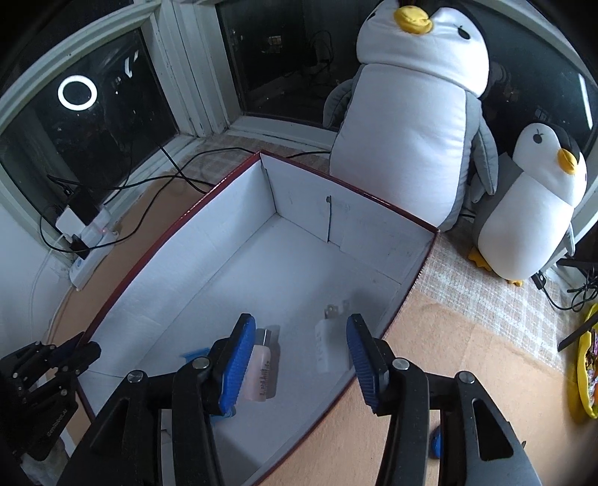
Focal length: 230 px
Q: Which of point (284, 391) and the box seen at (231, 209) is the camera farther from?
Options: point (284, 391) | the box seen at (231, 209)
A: the box seen at (231, 209)
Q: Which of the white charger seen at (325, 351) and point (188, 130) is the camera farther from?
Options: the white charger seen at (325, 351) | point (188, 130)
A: point (188, 130)
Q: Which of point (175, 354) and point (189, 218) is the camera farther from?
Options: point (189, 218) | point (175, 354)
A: point (175, 354)
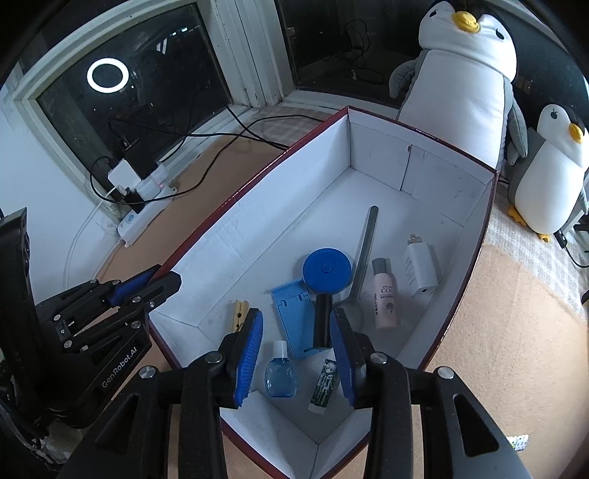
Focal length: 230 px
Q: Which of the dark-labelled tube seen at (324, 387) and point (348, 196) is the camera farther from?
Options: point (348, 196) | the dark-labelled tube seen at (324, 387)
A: point (348, 196)
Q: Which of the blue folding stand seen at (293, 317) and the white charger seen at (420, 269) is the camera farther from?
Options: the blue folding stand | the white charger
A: the blue folding stand
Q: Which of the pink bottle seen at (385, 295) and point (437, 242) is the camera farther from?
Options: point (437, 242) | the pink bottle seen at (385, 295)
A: point (437, 242)
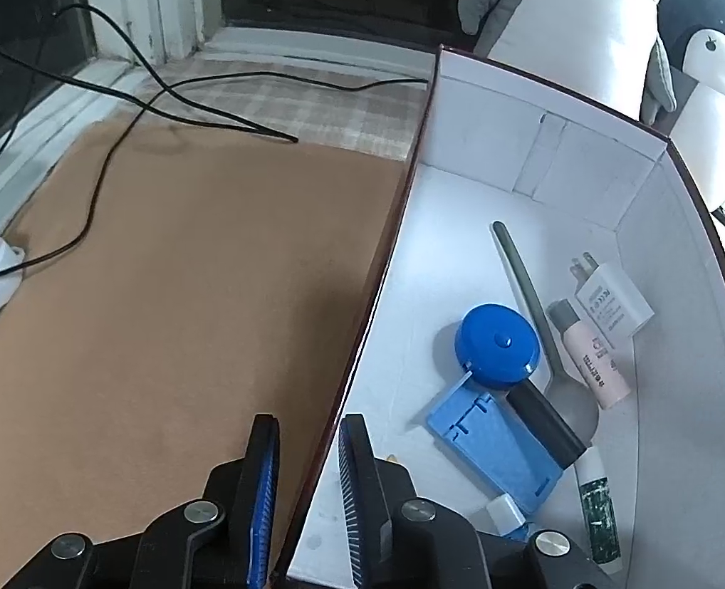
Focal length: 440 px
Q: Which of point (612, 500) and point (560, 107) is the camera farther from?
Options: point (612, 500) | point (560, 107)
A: point (560, 107)
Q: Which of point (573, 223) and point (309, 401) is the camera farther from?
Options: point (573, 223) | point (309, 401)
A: point (573, 223)
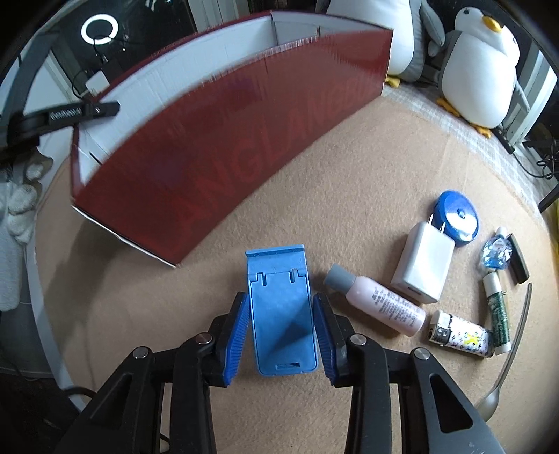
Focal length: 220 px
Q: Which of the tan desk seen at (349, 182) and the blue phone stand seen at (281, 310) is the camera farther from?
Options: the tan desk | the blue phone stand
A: the tan desk
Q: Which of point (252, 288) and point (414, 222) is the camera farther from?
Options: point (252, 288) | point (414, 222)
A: point (414, 222)
